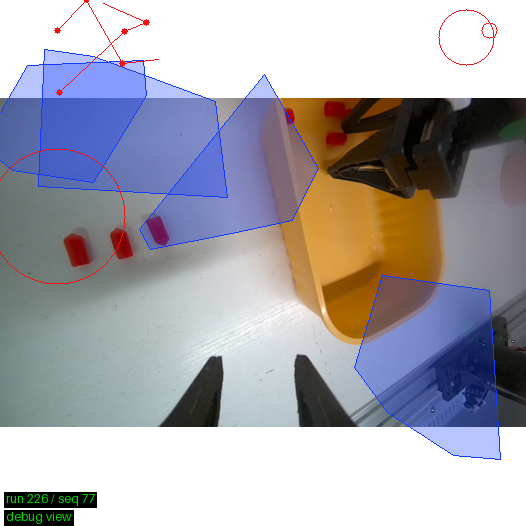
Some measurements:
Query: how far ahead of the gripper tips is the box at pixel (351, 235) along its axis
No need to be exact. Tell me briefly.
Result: 6 inches.
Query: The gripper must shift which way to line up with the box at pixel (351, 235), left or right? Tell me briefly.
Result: Right!
